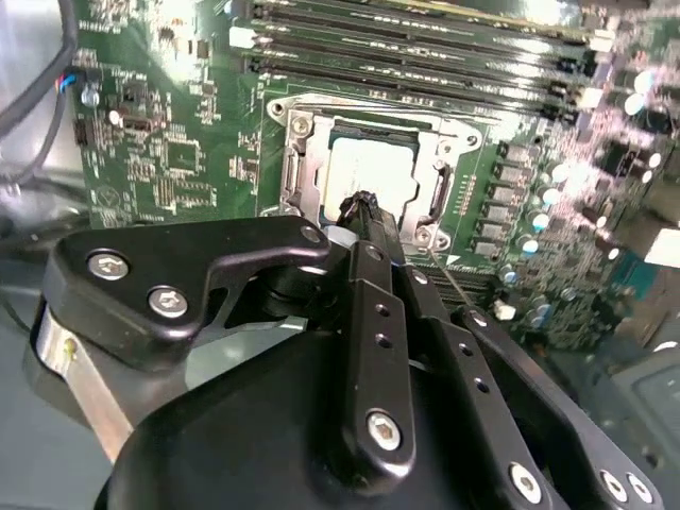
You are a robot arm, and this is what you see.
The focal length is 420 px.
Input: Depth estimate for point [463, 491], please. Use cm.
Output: Depth: 6.9 cm.
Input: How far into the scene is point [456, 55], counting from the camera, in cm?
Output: Maybe 18.5 cm.
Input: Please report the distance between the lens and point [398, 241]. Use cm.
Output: I'd estimate 15.1 cm.
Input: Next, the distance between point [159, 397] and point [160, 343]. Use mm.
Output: Best guess: 10 mm.
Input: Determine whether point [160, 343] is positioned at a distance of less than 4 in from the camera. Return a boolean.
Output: True
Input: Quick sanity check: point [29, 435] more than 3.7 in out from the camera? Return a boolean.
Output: True
